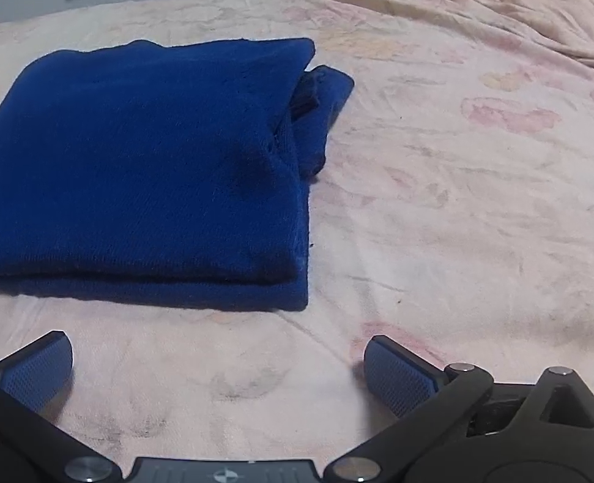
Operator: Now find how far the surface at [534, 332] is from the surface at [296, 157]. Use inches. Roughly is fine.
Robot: ~5 inches
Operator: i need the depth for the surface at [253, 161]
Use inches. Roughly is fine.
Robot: ~8 inches
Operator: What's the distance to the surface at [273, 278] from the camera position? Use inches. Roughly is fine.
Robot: ~7 inches
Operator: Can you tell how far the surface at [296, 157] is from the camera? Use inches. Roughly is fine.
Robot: ~9 inches
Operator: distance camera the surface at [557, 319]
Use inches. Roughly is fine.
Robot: ~7 inches
